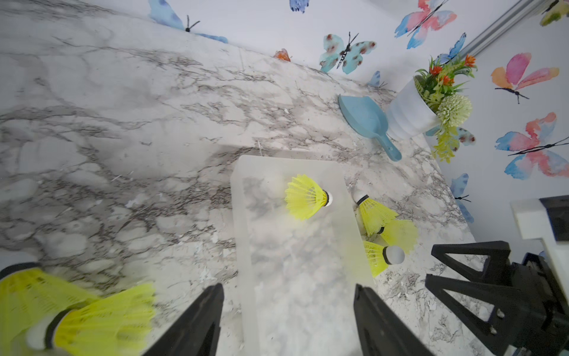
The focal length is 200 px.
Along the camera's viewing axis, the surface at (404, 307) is 0.352 metres out.
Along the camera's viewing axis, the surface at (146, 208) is 0.235 metres out.
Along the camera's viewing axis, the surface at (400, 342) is 0.062 metres out.
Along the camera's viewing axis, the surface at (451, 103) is 0.425 metres out.
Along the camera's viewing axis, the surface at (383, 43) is 0.500 metres out.
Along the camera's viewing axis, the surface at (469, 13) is 0.483 metres out.
